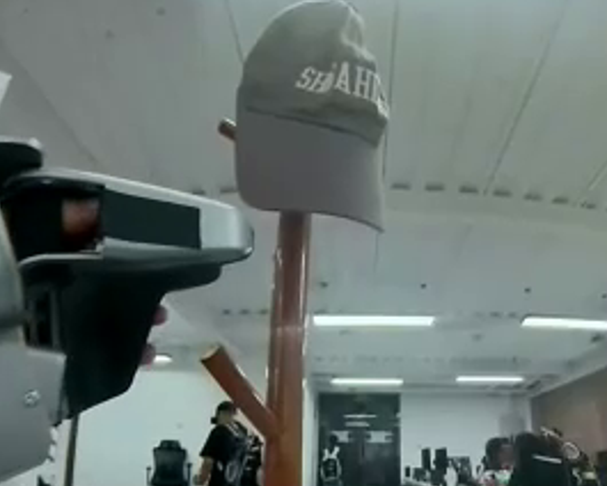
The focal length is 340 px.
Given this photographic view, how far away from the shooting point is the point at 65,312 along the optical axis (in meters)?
0.126

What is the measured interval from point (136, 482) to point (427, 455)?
11.712 feet

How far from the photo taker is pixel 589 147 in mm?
1467

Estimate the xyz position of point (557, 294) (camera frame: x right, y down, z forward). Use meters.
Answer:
(2.227, 0.302, 2.592)

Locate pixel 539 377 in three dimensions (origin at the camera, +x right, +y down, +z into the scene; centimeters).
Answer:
(272.2, 135.6, 319.6)

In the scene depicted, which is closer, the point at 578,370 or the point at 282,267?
the point at 282,267

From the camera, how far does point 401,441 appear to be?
3.408 metres

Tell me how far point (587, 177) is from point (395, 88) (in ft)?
3.798

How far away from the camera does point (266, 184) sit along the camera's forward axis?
217 mm

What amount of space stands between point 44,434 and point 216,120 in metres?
1.785

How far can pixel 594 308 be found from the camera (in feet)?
8.694

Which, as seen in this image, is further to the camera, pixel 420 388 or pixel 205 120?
pixel 420 388

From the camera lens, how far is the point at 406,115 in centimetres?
158.7

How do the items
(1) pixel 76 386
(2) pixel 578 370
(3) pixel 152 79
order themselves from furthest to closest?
1. (2) pixel 578 370
2. (3) pixel 152 79
3. (1) pixel 76 386

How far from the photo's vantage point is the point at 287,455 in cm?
17.9

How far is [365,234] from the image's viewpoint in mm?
2338

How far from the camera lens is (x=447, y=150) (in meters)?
1.702

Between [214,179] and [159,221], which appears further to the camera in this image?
[214,179]

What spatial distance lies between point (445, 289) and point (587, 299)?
138.2cm

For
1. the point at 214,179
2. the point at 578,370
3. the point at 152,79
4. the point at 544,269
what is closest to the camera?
the point at 152,79

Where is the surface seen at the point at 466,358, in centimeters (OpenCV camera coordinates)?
(189.0, 124.4, 355.0)

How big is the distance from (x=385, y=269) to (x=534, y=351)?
2286 millimetres

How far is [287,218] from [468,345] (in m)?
3.791
